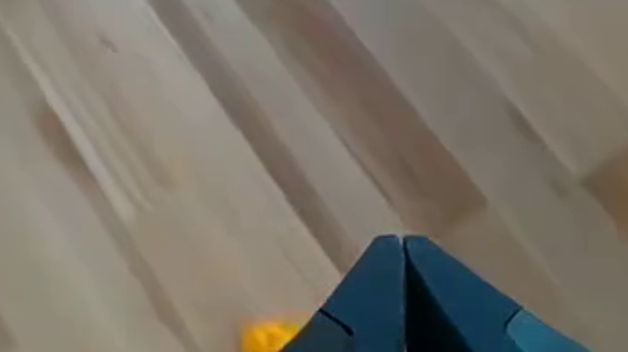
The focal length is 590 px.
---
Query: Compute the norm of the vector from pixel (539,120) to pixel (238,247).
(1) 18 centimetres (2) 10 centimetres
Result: 1
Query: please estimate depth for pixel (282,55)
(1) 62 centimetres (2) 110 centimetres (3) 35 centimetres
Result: 3
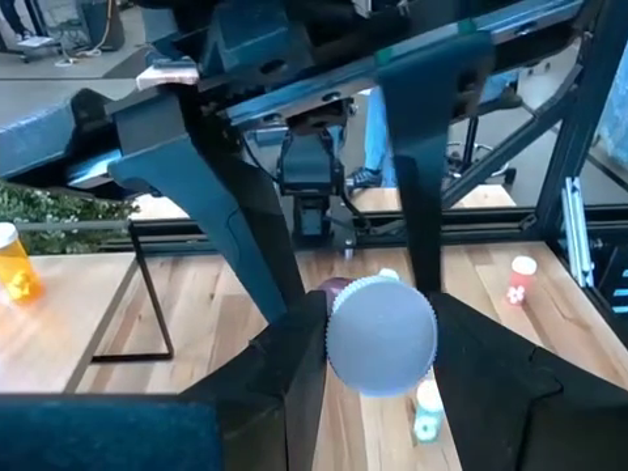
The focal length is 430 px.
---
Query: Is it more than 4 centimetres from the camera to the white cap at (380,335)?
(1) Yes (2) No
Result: 1
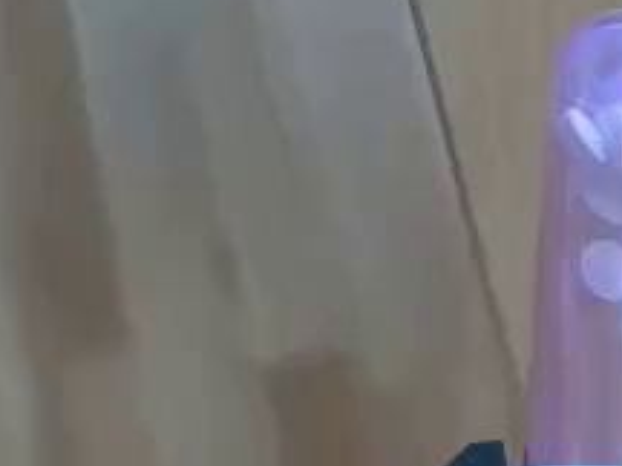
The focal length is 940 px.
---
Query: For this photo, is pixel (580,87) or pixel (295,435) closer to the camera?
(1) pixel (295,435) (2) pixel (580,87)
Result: 2
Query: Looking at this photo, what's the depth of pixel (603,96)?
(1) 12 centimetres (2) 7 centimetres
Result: 1
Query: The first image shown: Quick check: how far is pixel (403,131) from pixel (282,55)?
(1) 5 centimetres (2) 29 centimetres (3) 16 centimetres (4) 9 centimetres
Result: 4
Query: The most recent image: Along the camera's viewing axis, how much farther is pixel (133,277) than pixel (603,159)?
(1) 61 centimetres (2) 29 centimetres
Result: 2
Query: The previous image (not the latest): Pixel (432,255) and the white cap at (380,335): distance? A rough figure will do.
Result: 5 centimetres
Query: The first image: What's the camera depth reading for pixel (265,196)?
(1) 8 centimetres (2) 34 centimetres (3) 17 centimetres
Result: 2
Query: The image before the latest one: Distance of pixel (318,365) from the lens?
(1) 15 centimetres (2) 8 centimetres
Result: 2
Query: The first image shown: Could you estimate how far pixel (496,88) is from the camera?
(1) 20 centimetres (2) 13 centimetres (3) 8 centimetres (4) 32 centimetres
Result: 4
